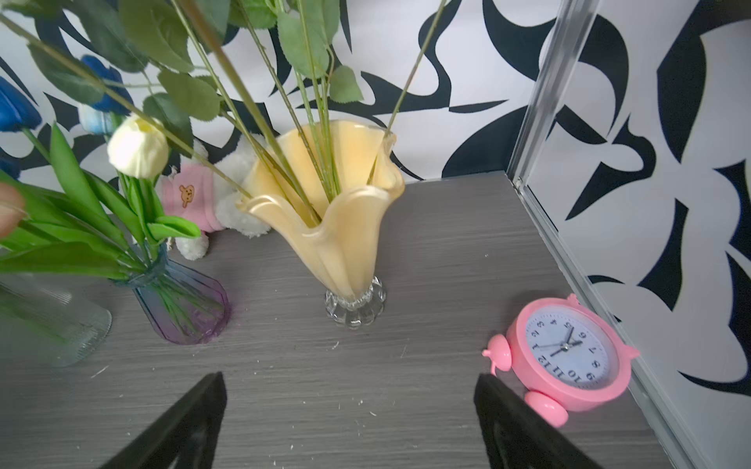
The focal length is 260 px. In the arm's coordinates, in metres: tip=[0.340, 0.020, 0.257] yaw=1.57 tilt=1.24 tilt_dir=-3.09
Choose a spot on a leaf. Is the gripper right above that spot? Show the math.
Leaf: at (196, 98)
Spot straight below the gripper: (399, 466)
Gap right in the image ≈ -0.113 m
Gap up in the image ≈ 0.167 m
Image right, in the arm's axes = (cos(yaw), sin(yaw)) = (cos(1.57), sin(1.57)) = (0.001, 1.000)
Image up, in the arm's axes = (-sin(yaw), cos(yaw)) = (-1.000, 0.001)
Move = gap right × image right + gap up × image up = -0.113 × (0.001, 1.000) + 0.167 × (-1.000, 0.001) = (-0.167, -0.113) m
New position = tip + move = (0.340, 0.020) + (-0.167, -0.113) = (0.173, -0.093) m
Distance to move = √((-0.167)² + (-0.113)²) = 0.202 m
Lined up (within 0.02 m)? 0.202 ≥ 0.02, so no
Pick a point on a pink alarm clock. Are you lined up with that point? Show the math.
Pink alarm clock: at (567, 355)
Spot straight below the gripper: (399, 466)
Gap right in the image ≈ 0.191 m
Gap up in the image ≈ 0.083 m
Image right, in the arm's axes = (cos(yaw), sin(yaw)) = (cos(1.57), sin(1.57)) = (0.001, 1.000)
Image up, in the arm's axes = (-sin(yaw), cos(yaw)) = (-1.000, 0.001)
Move = gap right × image right + gap up × image up = 0.191 × (0.001, 1.000) + 0.083 × (-1.000, 0.001) = (-0.083, 0.191) m
New position = tip + move = (0.340, 0.020) + (-0.083, 0.191) = (0.257, 0.211) m
Distance to move = √((-0.083)² + 0.191²) = 0.208 m
Lined up (within 0.02 m)? 0.208 ≥ 0.02, so no
